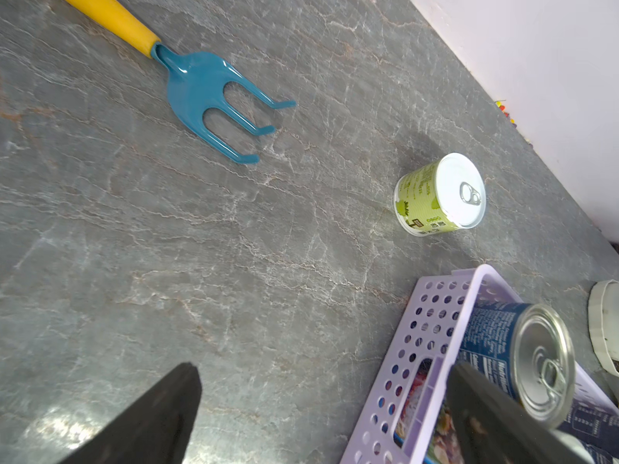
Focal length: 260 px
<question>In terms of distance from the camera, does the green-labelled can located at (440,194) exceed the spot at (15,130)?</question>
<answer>Yes</answer>
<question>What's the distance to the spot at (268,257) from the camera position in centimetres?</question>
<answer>About 23.8 cm</answer>
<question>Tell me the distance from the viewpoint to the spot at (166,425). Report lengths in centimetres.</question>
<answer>About 8.4 cm</answer>
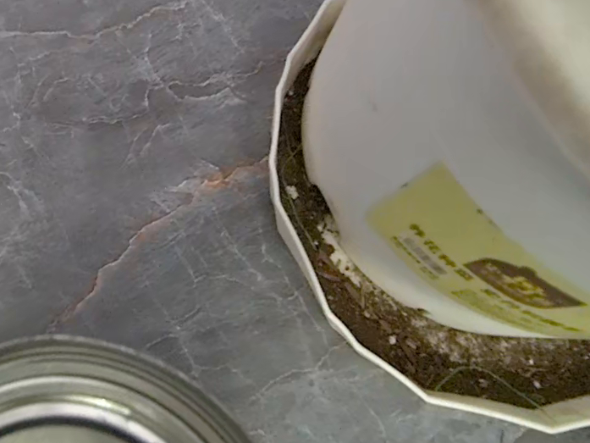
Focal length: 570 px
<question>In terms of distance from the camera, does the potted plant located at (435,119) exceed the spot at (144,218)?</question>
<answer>No</answer>
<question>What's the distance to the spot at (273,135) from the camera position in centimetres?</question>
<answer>About 21.2 cm</answer>
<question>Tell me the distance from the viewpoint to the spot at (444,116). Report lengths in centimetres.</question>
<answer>About 13.5 cm</answer>
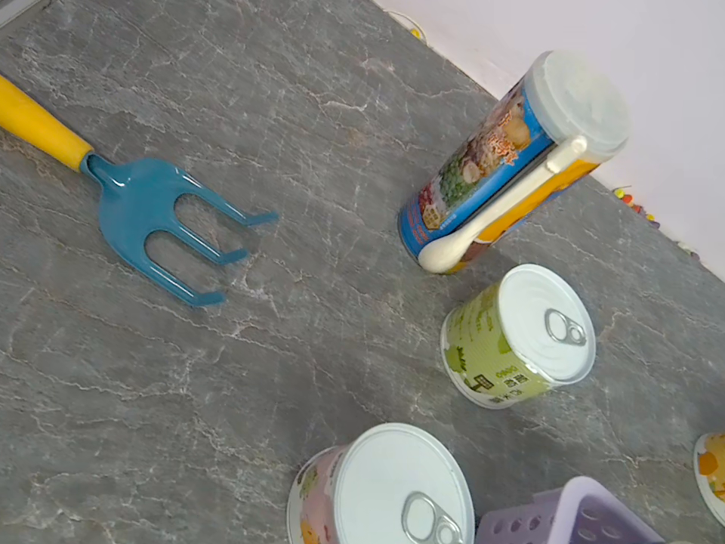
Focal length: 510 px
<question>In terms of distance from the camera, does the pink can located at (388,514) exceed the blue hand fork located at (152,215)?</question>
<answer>No</answer>
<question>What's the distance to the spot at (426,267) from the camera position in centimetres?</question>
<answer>About 37.7 cm</answer>
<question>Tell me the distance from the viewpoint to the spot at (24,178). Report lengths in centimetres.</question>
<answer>About 27.7 cm</answer>
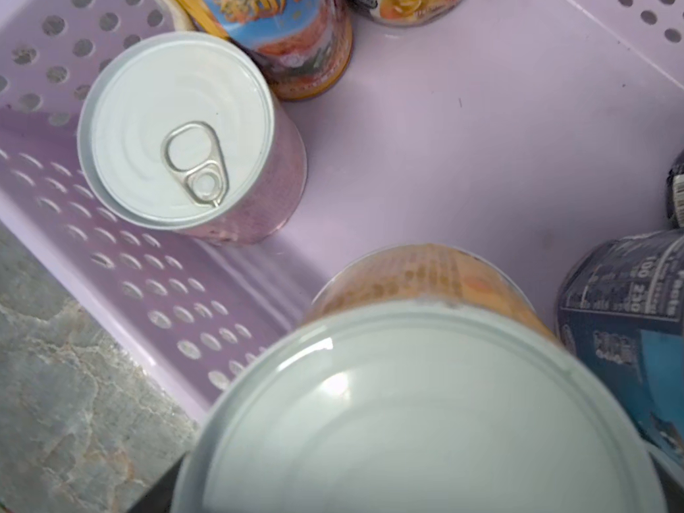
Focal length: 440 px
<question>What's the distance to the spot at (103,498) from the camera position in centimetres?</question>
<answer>About 24.0 cm</answer>
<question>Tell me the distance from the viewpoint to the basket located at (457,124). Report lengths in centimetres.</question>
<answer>About 22.3 cm</answer>
